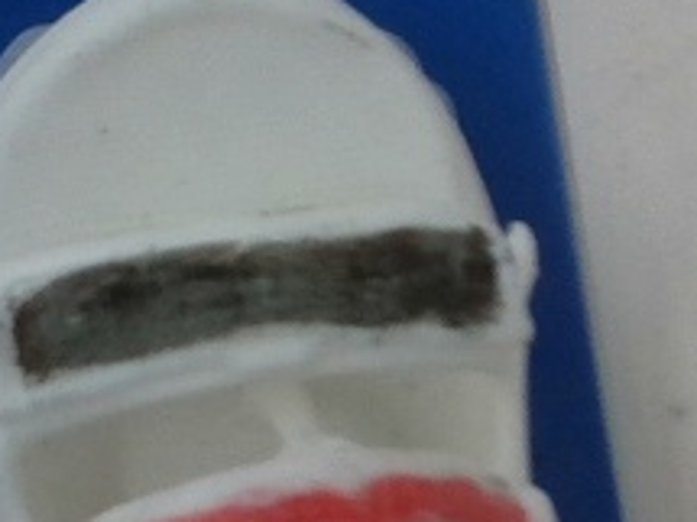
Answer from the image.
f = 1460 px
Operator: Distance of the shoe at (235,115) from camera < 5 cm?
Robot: Nope
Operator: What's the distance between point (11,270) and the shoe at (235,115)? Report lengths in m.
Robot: 0.023 m
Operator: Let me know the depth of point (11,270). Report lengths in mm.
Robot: 113 mm
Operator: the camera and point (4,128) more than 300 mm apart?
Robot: Nope
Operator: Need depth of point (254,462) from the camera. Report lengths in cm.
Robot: 11.4 cm
